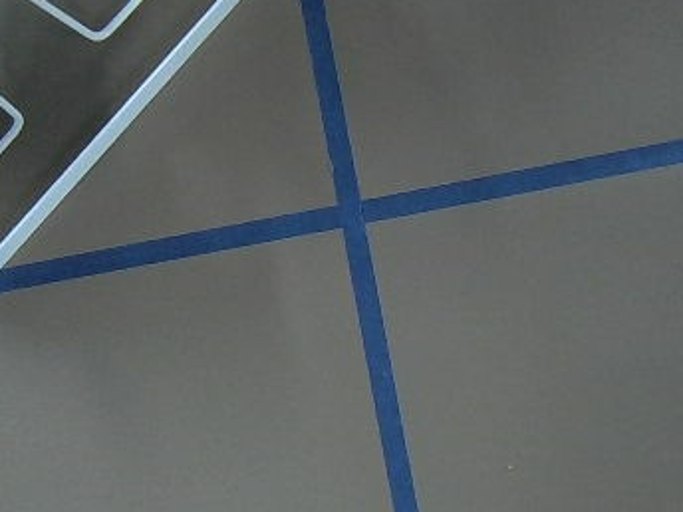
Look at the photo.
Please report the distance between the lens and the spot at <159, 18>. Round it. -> 0.41 metres
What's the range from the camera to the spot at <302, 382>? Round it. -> 0.38 metres
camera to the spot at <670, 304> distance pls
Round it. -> 0.37 metres
